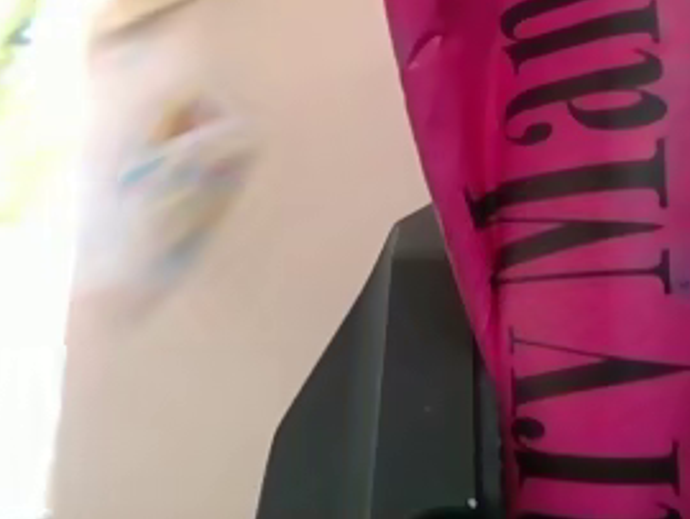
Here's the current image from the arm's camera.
Operator: Looking at this photo, what's the depth of the surface at (x=241, y=88), in cm? A rough figure will do.
Robot: 46
Operator: Looking at this photo, what's the depth of the surface at (x=405, y=239), in cm? A rough figure will do.
Robot: 8
Operator: Looking at this photo, what's the depth of the surface at (x=530, y=487), in cm? A rough figure will do.
Robot: 6
Operator: Looking at this photo, what's the depth of the surface at (x=571, y=198), in cm? A rough figure will do.
Robot: 6
Operator: Looking at this photo, what's the depth of the surface at (x=586, y=510), in cm? A rough figure will do.
Robot: 6
